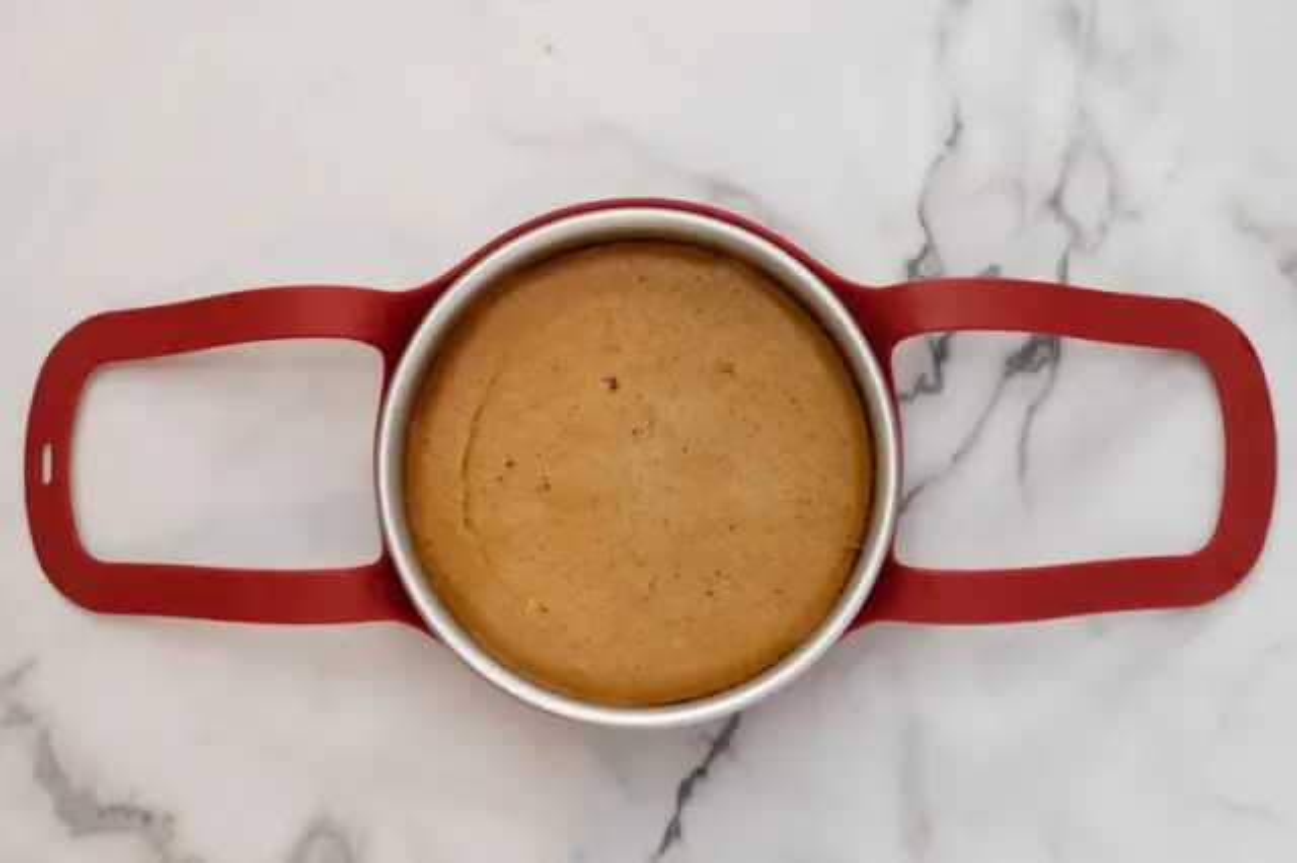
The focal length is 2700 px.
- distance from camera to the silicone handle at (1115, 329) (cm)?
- 98.0 cm
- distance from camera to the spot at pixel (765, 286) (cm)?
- 96.6 cm
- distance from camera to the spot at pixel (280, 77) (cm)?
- 102.9 cm
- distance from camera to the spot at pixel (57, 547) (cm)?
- 101.9 cm
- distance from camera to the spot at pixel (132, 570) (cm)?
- 100.2 cm
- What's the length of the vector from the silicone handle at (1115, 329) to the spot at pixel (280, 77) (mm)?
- 328 mm
